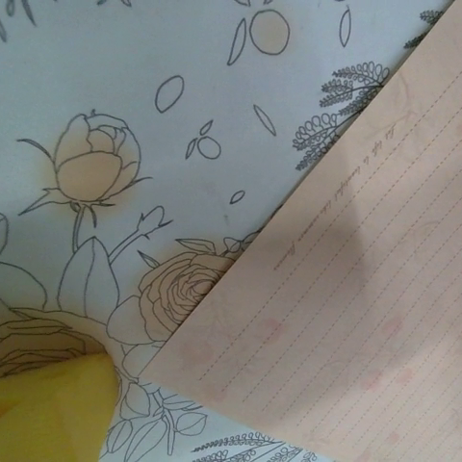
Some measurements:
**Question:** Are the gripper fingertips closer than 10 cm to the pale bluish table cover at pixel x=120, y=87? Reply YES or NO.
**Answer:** YES

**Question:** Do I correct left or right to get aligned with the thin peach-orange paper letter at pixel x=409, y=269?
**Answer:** right

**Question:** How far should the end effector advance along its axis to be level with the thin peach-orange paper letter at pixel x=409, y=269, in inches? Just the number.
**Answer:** 1.4

